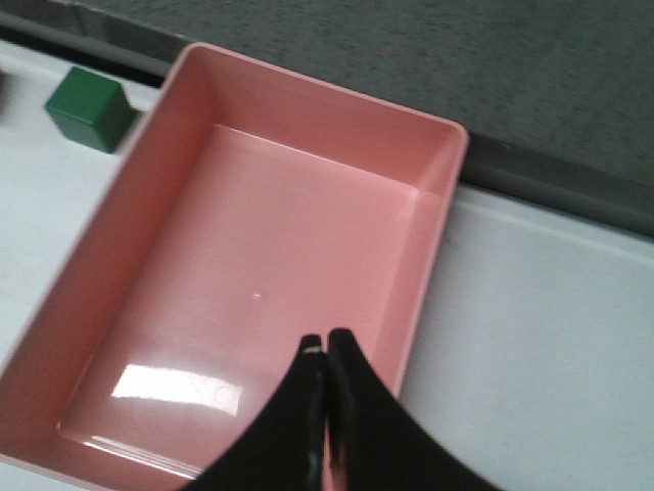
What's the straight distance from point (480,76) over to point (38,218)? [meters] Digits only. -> 0.406
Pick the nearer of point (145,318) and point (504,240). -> point (145,318)
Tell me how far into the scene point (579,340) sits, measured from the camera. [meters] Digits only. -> 0.455
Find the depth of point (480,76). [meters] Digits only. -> 0.437
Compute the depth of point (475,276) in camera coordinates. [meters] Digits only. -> 0.468
